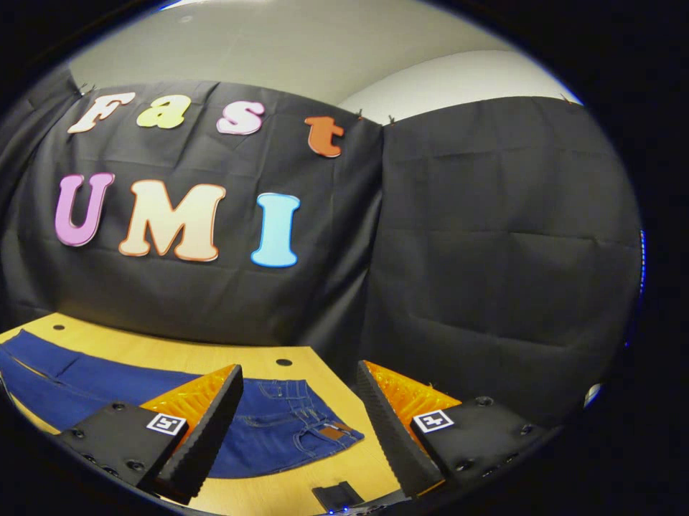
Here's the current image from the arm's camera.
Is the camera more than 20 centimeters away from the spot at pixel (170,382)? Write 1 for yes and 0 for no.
1
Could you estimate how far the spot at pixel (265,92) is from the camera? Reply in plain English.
I'd estimate 72.2 centimeters.
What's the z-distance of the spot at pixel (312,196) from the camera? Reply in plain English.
86.4 centimeters from the camera.
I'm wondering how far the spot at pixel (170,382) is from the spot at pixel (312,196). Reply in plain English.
That's roughly 86.3 centimeters.
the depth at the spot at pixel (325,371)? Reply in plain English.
The camera is 67.5 centimeters from the spot at pixel (325,371).
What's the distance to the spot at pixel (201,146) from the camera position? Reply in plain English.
The camera is 60.5 centimeters from the spot at pixel (201,146).
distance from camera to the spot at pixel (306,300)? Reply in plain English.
Maybe 87.4 centimeters.
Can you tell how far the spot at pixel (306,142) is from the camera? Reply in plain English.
It's about 84.4 centimeters away.
